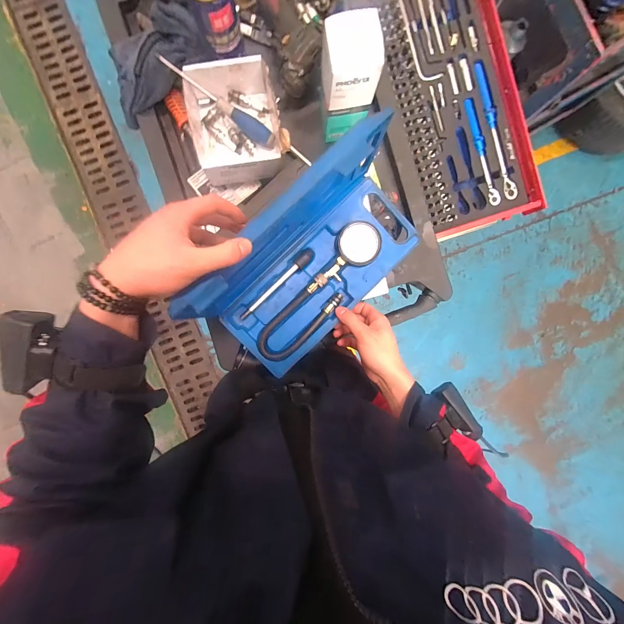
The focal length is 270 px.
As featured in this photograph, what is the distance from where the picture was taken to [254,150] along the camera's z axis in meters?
0.492

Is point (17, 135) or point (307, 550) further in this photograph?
point (17, 135)

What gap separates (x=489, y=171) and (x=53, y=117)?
192.3 centimetres

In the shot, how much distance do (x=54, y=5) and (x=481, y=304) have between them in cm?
267.3

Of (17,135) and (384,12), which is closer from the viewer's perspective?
(384,12)

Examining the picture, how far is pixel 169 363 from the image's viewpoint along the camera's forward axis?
1464mm

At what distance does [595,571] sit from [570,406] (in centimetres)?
96.3

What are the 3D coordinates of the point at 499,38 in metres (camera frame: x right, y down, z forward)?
(0.396, -0.579, 0.582)

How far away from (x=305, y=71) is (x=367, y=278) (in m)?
0.363

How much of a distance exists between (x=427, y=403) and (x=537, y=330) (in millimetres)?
1619

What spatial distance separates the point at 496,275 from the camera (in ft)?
5.034

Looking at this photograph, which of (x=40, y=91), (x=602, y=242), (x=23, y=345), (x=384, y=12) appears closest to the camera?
(x=23, y=345)

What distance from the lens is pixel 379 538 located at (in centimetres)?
19.6

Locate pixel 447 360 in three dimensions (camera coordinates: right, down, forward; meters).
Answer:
(0.747, 0.265, 1.513)

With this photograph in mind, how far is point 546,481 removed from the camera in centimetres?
156.2

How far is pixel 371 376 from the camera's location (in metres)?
0.419

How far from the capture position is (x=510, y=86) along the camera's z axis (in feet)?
1.925

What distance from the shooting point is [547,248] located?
5.064 ft

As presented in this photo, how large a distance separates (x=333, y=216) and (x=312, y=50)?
28.2 cm

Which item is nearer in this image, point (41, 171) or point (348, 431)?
point (348, 431)

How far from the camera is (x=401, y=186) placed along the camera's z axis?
0.520 metres

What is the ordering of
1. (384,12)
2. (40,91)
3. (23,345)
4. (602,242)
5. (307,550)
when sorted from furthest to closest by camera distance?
(602,242) > (40,91) > (384,12) > (23,345) > (307,550)

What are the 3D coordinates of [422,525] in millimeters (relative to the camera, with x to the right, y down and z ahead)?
(83, 161, 207)
